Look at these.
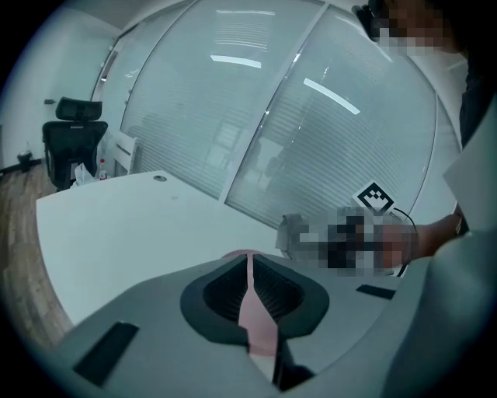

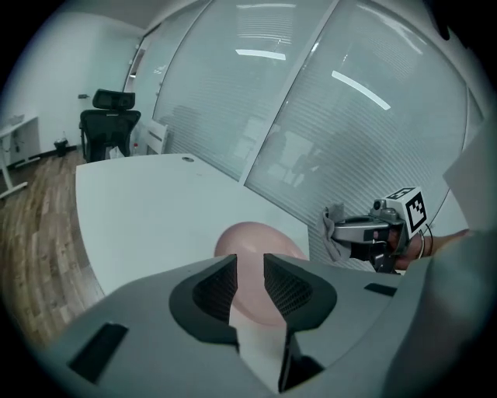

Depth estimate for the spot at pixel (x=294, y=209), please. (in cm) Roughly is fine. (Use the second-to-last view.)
52 cm.

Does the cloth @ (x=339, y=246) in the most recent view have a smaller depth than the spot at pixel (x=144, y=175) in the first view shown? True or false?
True.

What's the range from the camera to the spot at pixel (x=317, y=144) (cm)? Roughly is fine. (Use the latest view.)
43 cm.

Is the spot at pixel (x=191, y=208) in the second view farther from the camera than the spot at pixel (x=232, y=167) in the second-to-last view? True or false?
False.

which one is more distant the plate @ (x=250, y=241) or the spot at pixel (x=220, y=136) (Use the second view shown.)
The spot at pixel (x=220, y=136).

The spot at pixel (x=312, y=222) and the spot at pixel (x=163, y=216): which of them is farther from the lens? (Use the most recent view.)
The spot at pixel (x=312, y=222).

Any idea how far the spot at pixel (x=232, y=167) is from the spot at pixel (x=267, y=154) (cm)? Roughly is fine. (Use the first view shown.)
17 cm.

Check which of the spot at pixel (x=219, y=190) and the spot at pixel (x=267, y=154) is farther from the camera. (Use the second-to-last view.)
The spot at pixel (x=219, y=190).

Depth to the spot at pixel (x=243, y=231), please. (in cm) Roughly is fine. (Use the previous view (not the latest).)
44 cm.

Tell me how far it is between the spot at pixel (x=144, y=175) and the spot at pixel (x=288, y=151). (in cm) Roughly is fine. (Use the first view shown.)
66 cm.

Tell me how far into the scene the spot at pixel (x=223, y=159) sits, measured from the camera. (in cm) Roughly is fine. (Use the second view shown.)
62 cm.

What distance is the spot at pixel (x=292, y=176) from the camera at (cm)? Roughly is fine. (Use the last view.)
51 cm.

